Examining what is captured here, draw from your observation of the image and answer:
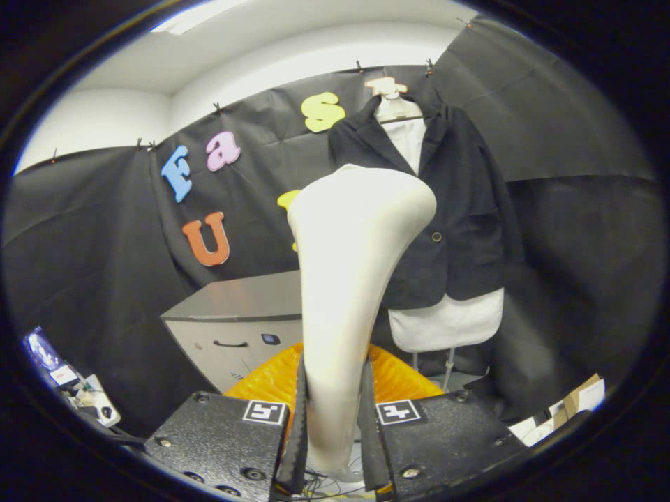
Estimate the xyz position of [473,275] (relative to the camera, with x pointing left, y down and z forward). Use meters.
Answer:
(-0.336, 0.066, 0.469)

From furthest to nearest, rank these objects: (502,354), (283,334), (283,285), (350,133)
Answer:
(502,354) → (283,285) → (350,133) → (283,334)

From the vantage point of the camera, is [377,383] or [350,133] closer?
[377,383]

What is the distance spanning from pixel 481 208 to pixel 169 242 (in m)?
1.422

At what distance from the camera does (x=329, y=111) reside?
798 mm

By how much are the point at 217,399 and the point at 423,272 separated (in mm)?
524

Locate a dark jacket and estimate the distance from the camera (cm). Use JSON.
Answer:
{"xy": [449, 208], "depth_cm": 47.4}

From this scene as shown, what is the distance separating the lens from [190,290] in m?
1.145

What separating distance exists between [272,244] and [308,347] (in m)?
0.976

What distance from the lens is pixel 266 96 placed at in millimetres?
791

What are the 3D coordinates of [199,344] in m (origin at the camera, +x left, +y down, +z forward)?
(0.394, 0.310, 0.507)

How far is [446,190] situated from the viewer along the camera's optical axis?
18.52 inches

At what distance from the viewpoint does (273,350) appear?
0.462 meters

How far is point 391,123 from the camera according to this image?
485mm

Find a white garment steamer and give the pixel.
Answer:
(348,279)

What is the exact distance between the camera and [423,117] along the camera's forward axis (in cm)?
44.7

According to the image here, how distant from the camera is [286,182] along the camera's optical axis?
934 mm

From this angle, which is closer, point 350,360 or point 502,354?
point 350,360

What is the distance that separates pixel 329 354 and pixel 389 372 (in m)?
0.034
